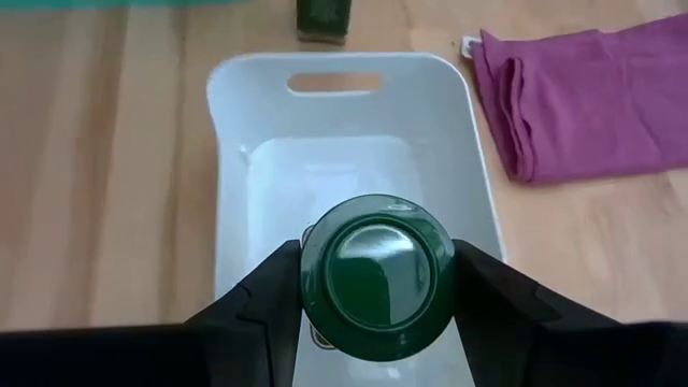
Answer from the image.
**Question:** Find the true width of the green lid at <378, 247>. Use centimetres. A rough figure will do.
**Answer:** About 4 centimetres across.

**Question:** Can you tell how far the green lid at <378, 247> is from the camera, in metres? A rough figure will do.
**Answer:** Its depth is about 0.09 metres.

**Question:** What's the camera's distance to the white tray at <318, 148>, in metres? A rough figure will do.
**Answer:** The camera is 0.26 metres from the white tray at <318, 148>.

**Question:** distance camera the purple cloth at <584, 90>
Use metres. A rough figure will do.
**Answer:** Approximately 0.28 metres.

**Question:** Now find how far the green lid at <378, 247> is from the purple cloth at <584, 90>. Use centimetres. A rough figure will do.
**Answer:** Close to 28 centimetres.

